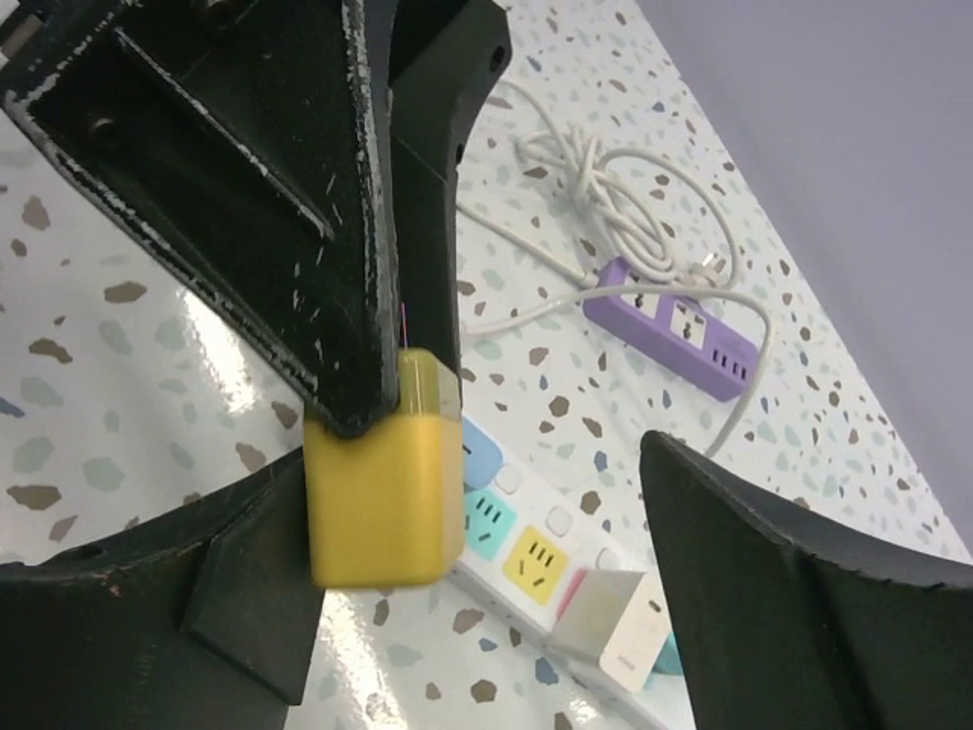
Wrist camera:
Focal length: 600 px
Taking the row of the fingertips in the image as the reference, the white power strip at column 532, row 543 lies below it.
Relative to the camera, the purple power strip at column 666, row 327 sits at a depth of 47.0 cm.
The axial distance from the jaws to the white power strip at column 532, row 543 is 6.7 cm.
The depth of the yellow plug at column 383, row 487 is 10.8 cm.
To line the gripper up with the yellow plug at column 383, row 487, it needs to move 1.9 cm left.
